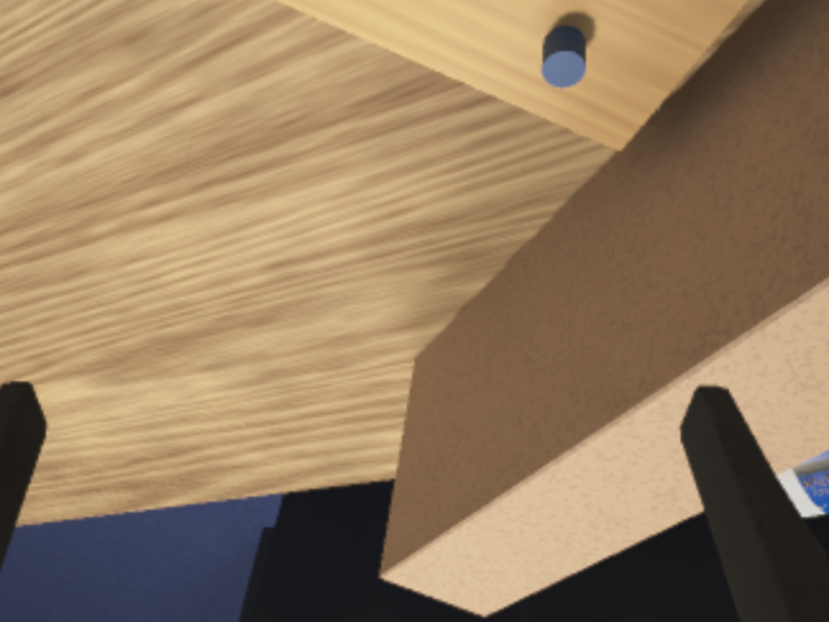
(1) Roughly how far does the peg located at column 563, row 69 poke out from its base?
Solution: 10 mm
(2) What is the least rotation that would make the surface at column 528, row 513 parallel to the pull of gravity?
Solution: 90°
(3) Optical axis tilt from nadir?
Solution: 50°
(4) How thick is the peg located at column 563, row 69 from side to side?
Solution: 10 mm
